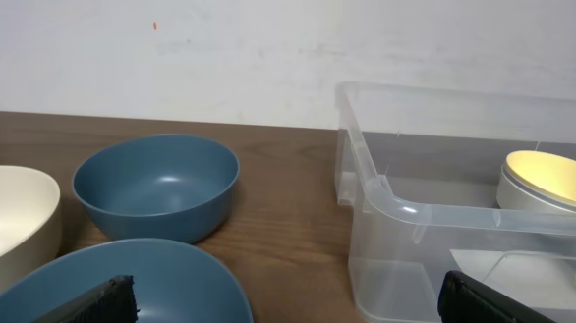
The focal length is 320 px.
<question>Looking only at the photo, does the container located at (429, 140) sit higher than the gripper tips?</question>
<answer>yes</answer>
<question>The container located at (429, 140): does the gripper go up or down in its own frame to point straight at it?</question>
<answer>down</answer>
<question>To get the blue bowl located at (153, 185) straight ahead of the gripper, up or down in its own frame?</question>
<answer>down</answer>
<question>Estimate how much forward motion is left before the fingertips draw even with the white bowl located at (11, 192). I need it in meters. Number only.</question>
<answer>0.220</answer>
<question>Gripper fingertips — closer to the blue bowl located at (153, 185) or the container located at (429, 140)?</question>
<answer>blue bowl</answer>
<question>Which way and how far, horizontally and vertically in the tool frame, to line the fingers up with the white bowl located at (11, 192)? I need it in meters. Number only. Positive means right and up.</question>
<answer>(-0.285, -0.089)</answer>
